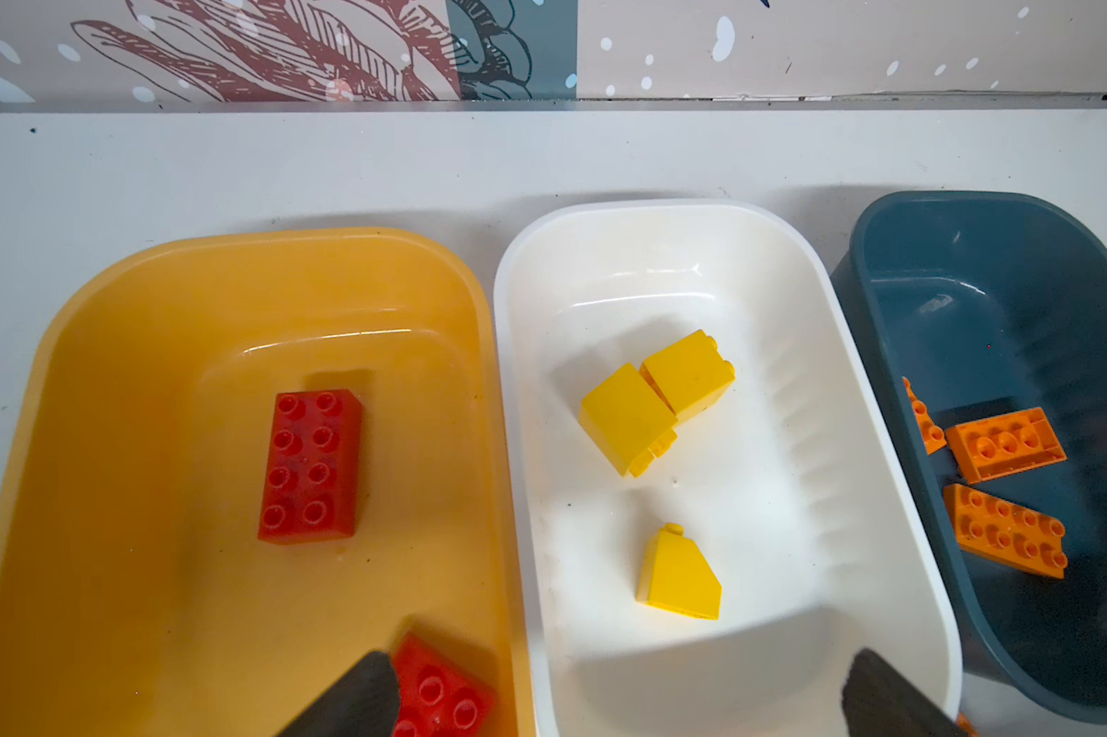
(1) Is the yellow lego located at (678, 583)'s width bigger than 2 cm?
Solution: Yes
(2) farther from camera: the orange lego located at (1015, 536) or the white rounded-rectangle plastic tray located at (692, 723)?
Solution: The orange lego
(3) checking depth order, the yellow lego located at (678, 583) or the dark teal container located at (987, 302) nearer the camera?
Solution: The yellow lego
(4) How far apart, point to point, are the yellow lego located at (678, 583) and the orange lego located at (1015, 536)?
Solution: 20.0 cm
